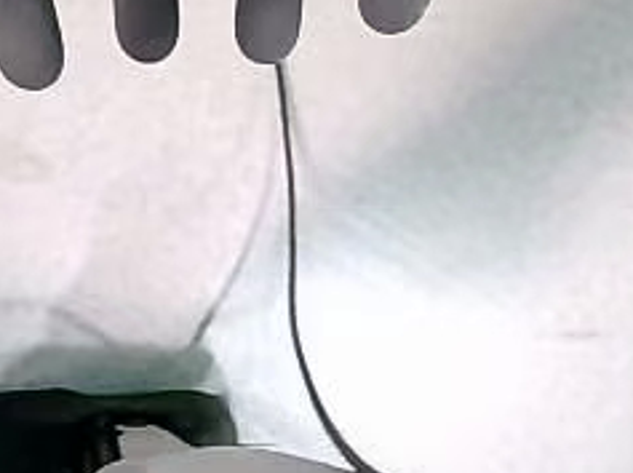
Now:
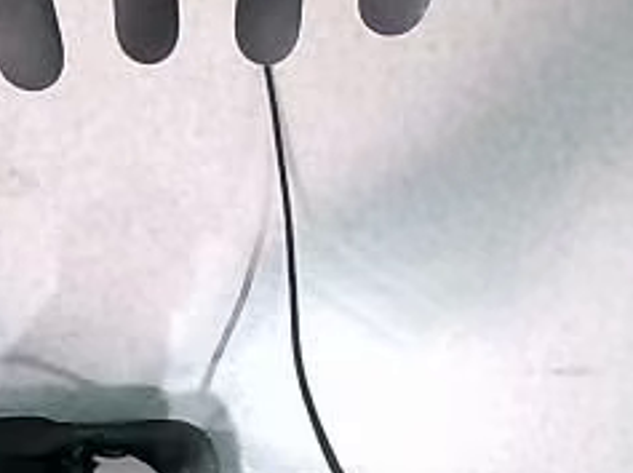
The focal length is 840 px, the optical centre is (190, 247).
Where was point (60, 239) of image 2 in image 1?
[78, 219]
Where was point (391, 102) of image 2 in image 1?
[400, 75]
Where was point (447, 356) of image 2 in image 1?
[459, 323]
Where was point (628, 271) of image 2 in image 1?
out of view
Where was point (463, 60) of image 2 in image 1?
[471, 29]
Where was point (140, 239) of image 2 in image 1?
[156, 217]
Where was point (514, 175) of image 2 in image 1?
[523, 142]
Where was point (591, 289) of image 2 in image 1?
[602, 254]
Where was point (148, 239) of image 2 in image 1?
[164, 217]
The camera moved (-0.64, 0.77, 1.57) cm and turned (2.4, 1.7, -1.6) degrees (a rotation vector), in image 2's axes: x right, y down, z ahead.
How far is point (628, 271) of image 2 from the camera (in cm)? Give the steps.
Same point in image 1: out of view, so can't triangulate
Depth ≈ 58.2 cm
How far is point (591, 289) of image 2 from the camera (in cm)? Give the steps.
Same point in image 1: (602, 254)
Lens distortion: small
Corrected for the turn = (602, 254) rotated by (-2.4, -1.7, 1.6) degrees = (571, 300)
Disparity in x = 571 − 591 = -20 px
Pixels from centre = 571 − 190 = 381 px
Depth = (focal length × move right − pixels from centre × move ahead) / disparity = (840 × (-0.64) − 381 × 1.57) / (-20) = (-537.6 − 598.17) / (-20) = -1135.77 / (-20) = 56.8 cm
